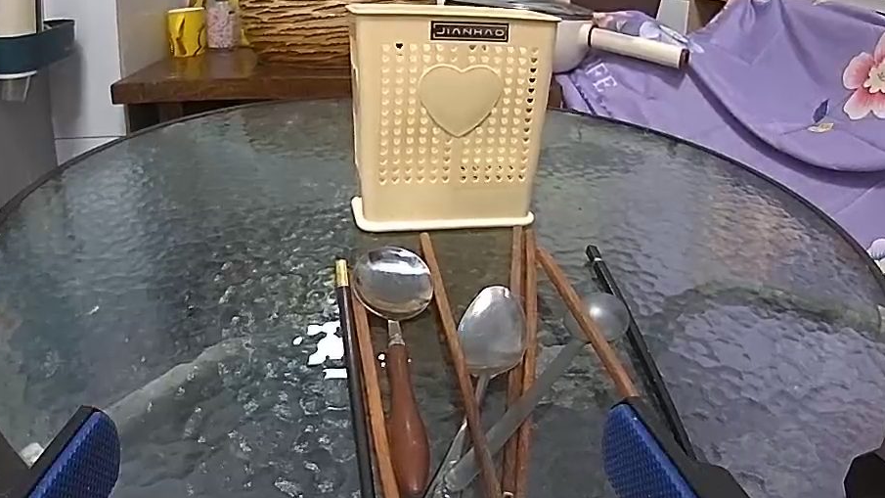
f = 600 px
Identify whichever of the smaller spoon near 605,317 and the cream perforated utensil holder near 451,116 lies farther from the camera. the cream perforated utensil holder
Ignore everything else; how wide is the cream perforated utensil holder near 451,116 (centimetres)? 13 cm
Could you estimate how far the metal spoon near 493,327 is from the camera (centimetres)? 29 cm
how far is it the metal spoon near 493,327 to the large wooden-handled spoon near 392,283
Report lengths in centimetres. 6 cm
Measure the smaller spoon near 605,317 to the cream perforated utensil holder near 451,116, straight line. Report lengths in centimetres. 17 cm
